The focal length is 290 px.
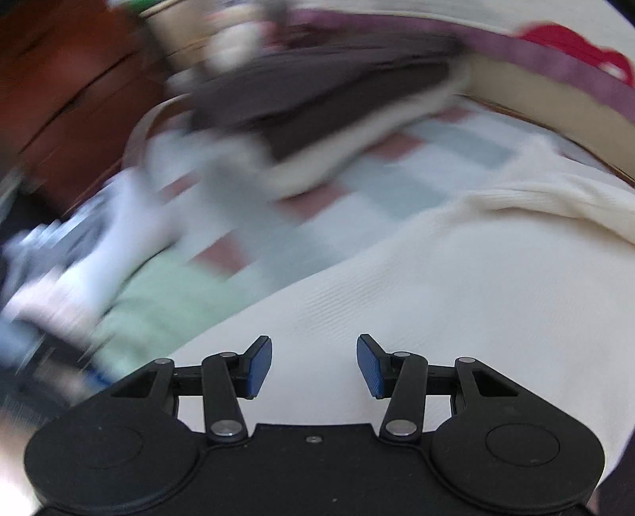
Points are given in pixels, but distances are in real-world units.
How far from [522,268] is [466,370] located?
0.455 feet

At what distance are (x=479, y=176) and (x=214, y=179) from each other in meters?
0.33

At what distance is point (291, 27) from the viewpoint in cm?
46.7

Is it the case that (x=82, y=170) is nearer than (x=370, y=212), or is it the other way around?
(x=370, y=212)

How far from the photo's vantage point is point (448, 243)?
0.653 feet

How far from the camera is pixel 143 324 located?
234mm

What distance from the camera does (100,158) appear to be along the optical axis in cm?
45.5

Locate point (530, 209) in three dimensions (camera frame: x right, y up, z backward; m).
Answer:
(0.174, 0.055, -0.184)

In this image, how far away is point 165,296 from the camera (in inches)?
10.30

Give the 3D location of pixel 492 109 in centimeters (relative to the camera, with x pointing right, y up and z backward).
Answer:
(25.3, 23.5, -30.5)

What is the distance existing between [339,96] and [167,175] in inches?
14.24

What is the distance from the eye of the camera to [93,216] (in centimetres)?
38.9

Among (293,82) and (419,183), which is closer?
(293,82)

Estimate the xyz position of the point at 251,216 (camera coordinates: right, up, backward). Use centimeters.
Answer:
(-6.2, 6.3, -30.0)

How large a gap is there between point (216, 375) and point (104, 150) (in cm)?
61.0

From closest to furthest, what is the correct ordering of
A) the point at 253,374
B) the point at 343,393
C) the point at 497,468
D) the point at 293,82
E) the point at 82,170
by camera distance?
the point at 497,468 < the point at 253,374 < the point at 343,393 < the point at 293,82 < the point at 82,170

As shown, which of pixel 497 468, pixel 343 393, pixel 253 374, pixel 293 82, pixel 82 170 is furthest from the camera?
pixel 82 170

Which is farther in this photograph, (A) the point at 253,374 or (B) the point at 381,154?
(B) the point at 381,154

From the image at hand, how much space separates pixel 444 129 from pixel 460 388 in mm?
329

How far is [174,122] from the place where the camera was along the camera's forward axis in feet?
1.54

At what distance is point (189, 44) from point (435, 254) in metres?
0.65

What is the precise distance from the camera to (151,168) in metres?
0.45

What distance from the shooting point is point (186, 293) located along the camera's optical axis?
0.849 feet
